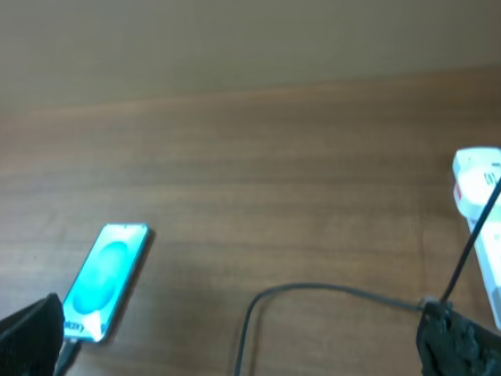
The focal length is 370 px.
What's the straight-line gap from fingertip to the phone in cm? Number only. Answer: 35.9
